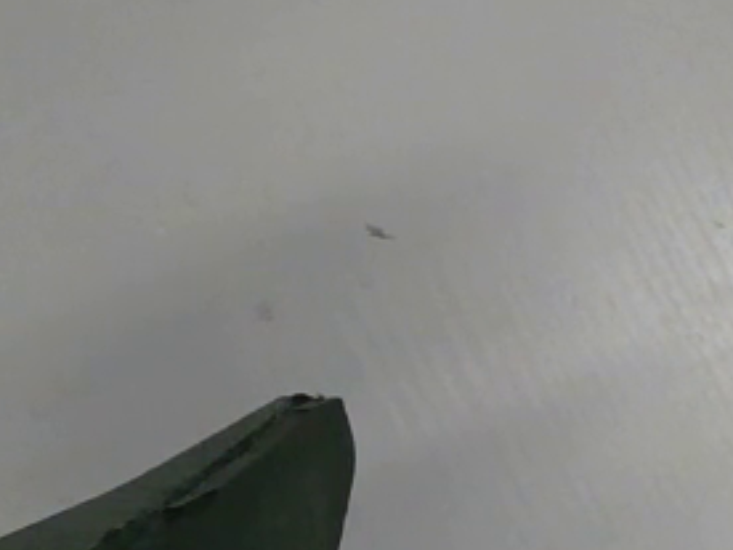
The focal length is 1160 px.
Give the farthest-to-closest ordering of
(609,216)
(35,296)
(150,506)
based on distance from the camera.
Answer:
(35,296)
(609,216)
(150,506)

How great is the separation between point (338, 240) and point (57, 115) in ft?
0.26

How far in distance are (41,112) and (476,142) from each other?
0.11 m

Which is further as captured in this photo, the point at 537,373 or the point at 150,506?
the point at 537,373

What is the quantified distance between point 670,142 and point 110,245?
0.15m

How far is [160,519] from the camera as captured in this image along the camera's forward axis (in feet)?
0.35

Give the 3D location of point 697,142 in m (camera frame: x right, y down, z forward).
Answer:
(0.088, -0.036, 0.301)

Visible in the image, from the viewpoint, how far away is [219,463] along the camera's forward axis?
0.12m

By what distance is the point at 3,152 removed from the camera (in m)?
0.33

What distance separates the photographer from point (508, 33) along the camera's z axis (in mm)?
311

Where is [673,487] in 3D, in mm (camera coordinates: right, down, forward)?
(81, 57, 300)

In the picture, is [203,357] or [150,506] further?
[203,357]

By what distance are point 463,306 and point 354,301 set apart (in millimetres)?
29

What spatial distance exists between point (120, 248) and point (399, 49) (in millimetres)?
90

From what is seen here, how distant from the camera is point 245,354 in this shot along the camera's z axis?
32.0 cm

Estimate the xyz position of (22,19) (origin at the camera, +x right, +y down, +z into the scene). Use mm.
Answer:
(-87, -67, 333)

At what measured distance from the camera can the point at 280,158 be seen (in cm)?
32.0

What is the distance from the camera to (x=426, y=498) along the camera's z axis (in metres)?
0.31

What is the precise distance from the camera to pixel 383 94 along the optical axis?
1.037ft

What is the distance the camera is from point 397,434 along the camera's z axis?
12.31 inches

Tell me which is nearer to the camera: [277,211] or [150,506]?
[150,506]

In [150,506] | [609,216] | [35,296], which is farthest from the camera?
[35,296]

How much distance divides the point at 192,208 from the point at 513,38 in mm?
96
